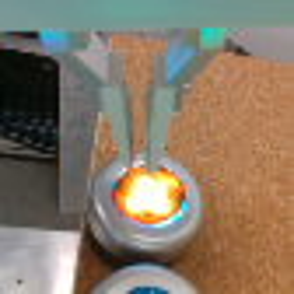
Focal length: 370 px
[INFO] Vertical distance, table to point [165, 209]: 0.042 m.
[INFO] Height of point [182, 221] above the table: 0.040 m.
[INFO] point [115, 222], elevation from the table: 0.039 m.
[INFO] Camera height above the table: 0.217 m.
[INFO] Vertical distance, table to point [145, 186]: 0.044 m.
